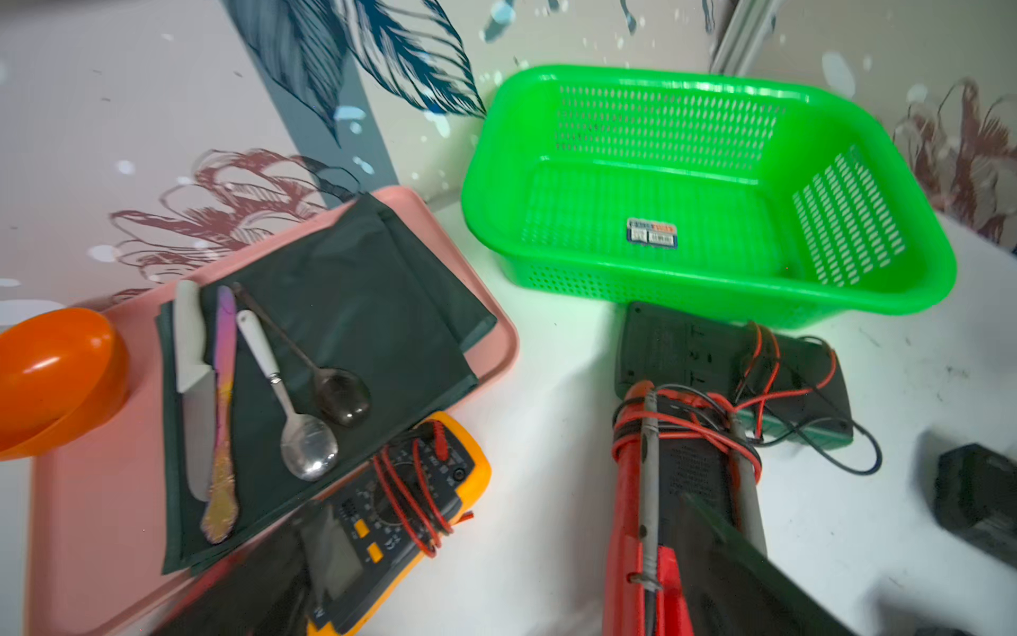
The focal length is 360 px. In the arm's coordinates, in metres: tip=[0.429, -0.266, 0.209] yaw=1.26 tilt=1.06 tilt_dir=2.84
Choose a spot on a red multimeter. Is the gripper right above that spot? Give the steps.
Red multimeter: pixel (622, 523)
Where the gripper would land: (507, 548)
Error right in the image ≈ 0.066 m
Error up in the image ≈ 0.008 m
Image right, in the arm's axes = (cos(yaw), sin(yaw)) = (cos(1.26), sin(1.26)) = (0.306, 0.952)
Image up, in the arm's axes = (-sin(yaw), cos(yaw)) = (-0.952, 0.306)
Move = error right × image right + error up × image up = 0.066 × (0.306, 0.952) + 0.008 × (-0.952, 0.306) = (0.013, 0.065) m
Target = tip + move = (0.429, -0.266) + (0.013, 0.065) = (0.442, -0.201) m
Distance to move = √(0.013² + 0.065²) = 0.066 m
Lined up (within 0.02 m)? 0.066 ≥ 0.02, so no
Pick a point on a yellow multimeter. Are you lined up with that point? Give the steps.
Yellow multimeter: pixel (396, 495)
Where the gripper would land: (507, 548)
Error right in the image ≈ -0.071 m
Error up in the image ≈ 0.025 m
Image right, in the arm's axes = (cos(yaw), sin(yaw)) = (cos(1.26), sin(1.26)) = (0.306, 0.952)
Image up, in the arm's axes = (-sin(yaw), cos(yaw)) = (-0.952, 0.306)
Move = error right × image right + error up × image up = -0.071 × (0.306, 0.952) + 0.025 × (-0.952, 0.306) = (-0.046, -0.060) m
Target = tip + move = (0.429, -0.266) + (-0.046, -0.060) = (0.383, -0.326) m
Distance to move = √((-0.046)² + (-0.060)²) = 0.076 m
Lined up (within 0.02 m)? 0.076 ≥ 0.02, so no
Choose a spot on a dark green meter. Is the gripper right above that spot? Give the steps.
Dark green meter: pixel (688, 352)
Where the gripper would land: (507, 548)
Error right in the image ≈ 0.152 m
Error up in the image ≈ 0.129 m
Image right, in the arm's axes = (cos(yaw), sin(yaw)) = (cos(1.26), sin(1.26)) = (0.306, 0.952)
Image up, in the arm's axes = (-sin(yaw), cos(yaw)) = (-0.952, 0.306)
Move = error right × image right + error up × image up = 0.152 × (0.306, 0.952) + 0.129 × (-0.952, 0.306) = (-0.076, 0.184) m
Target = tip + move = (0.429, -0.266) + (-0.076, 0.184) = (0.353, -0.082) m
Distance to move = √((-0.076)² + 0.184²) = 0.199 m
Lined up (within 0.02 m)? 0.199 ≥ 0.02, so no
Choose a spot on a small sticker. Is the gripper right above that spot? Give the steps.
Small sticker: pixel (652, 232)
Where the gripper would land: (507, 548)
Error right in the image ≈ 0.165 m
Error up in the image ≈ 0.280 m
Image right, in the arm's axes = (cos(yaw), sin(yaw)) = (cos(1.26), sin(1.26)) = (0.306, 0.952)
Image up, in the arm's axes = (-sin(yaw), cos(yaw)) = (-0.952, 0.306)
Move = error right × image right + error up × image up = 0.165 × (0.306, 0.952) + 0.280 × (-0.952, 0.306) = (-0.216, 0.243) m
Target = tip + move = (0.429, -0.266) + (-0.216, 0.243) = (0.213, -0.023) m
Distance to move = √((-0.216)² + 0.243²) = 0.325 m
Lined up (within 0.02 m)? 0.325 ≥ 0.02, so no
